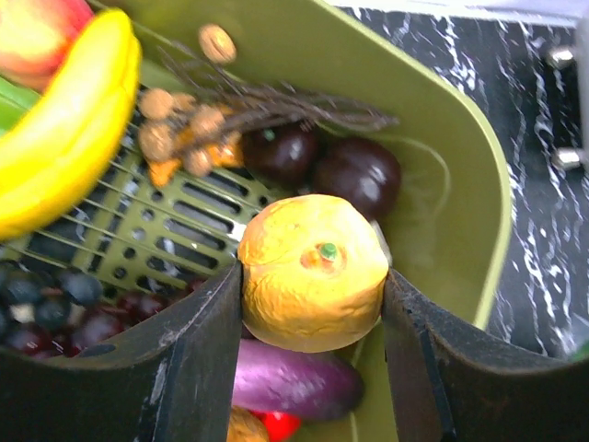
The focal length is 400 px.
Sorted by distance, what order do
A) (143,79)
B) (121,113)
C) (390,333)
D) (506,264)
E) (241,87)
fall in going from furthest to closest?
(506,264), (143,79), (241,87), (121,113), (390,333)

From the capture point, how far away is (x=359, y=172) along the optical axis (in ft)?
0.865

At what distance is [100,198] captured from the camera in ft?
0.984

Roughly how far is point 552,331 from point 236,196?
39.5 centimetres

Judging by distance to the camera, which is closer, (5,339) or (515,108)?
(5,339)

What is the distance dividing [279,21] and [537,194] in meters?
0.382

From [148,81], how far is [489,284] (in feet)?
0.905

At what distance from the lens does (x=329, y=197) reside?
0.461ft

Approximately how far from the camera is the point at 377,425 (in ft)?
0.815

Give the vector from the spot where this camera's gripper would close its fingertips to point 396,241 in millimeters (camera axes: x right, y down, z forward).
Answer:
(74, -4, 162)

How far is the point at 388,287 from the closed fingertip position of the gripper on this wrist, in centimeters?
3.3

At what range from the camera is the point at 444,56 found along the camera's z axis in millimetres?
428

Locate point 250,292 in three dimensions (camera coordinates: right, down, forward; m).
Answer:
(-0.014, 0.024, 0.135)

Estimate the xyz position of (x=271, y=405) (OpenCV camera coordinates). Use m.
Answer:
(-0.013, 0.105, 0.225)

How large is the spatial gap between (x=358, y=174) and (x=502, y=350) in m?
0.201

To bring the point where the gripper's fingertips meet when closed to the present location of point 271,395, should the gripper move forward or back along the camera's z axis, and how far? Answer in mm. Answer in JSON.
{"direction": "forward", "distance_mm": 74}

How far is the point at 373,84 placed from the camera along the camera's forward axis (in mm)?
238

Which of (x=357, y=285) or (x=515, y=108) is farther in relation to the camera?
(x=515, y=108)

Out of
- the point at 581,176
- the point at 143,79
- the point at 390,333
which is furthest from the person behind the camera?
the point at 581,176

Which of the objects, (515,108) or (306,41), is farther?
(515,108)

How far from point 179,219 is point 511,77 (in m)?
0.409

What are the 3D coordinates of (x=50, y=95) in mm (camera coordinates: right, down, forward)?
(-132, -68, 222)

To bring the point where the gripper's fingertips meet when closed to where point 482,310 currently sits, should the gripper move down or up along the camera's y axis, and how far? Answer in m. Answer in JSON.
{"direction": "down", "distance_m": 0.030}

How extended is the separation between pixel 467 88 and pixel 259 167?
285 millimetres

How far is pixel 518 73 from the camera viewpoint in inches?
18.05

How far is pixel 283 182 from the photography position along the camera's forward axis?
0.286m

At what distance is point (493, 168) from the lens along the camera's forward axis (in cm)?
22.6
